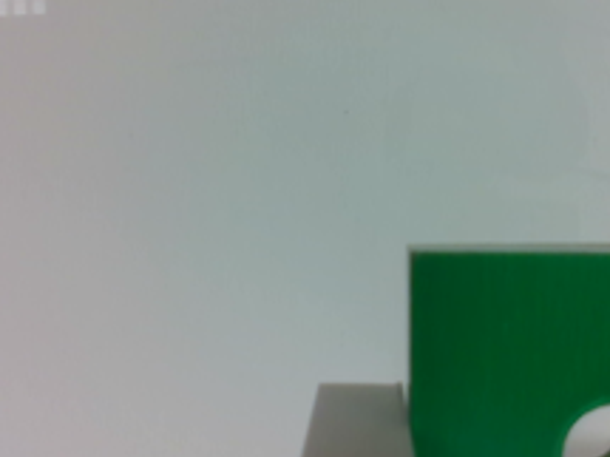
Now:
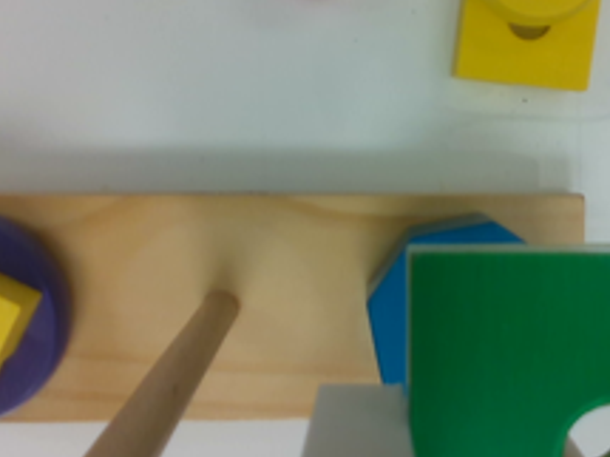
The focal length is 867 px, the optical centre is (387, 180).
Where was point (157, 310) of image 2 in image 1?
out of view
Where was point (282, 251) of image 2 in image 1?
out of view
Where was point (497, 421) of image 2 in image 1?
moved
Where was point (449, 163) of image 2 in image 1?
out of view
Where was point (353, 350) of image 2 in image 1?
out of view
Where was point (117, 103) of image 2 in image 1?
out of view
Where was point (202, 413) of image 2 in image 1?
out of view
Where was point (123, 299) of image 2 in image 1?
out of view
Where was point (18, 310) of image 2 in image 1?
out of view
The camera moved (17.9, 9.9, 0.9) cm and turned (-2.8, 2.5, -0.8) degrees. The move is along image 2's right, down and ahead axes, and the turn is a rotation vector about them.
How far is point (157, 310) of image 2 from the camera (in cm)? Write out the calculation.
Same point in image 1: out of view, so can't triangulate
Depth ≈ 32.9 cm
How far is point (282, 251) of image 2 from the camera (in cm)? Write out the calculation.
Same point in image 1: out of view, so can't triangulate
Depth ≈ 33.0 cm
